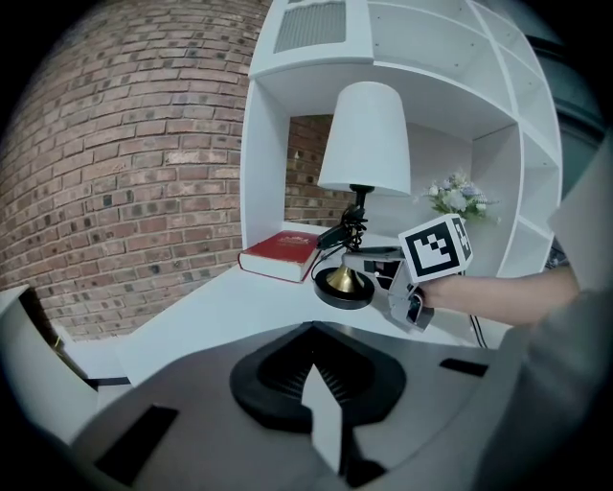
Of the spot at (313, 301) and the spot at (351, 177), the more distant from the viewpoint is the spot at (313, 301).
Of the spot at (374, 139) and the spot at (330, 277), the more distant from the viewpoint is the spot at (330, 277).
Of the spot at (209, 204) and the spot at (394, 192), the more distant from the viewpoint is the spot at (209, 204).
